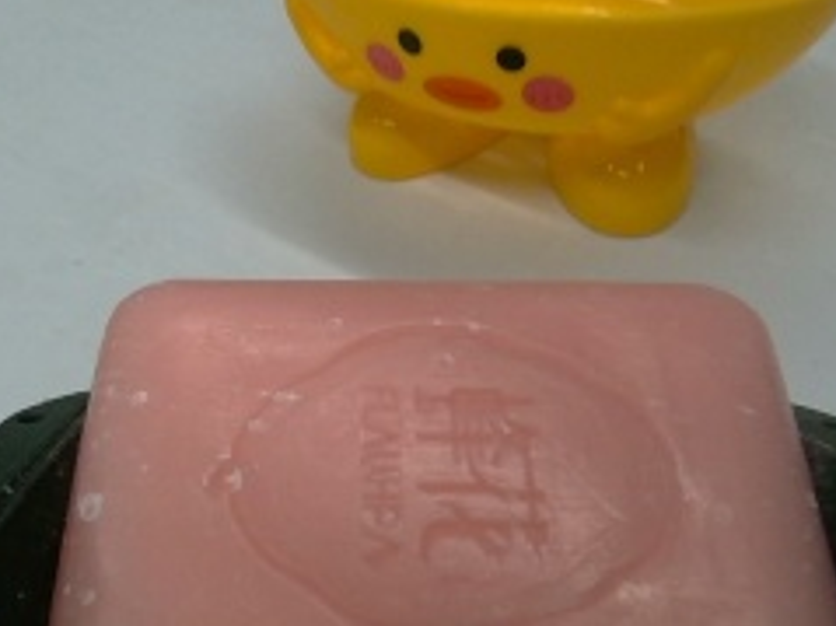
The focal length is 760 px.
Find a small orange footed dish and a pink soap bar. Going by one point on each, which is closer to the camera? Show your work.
Small orange footed dish: at (589, 68), depth ≈ 13.7 cm
Pink soap bar: at (445, 557), depth ≈ 7.0 cm
Comparison: 7.0 < 13.7
Closer: pink soap bar
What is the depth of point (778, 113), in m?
0.190
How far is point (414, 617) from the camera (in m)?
0.068
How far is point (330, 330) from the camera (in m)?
0.083
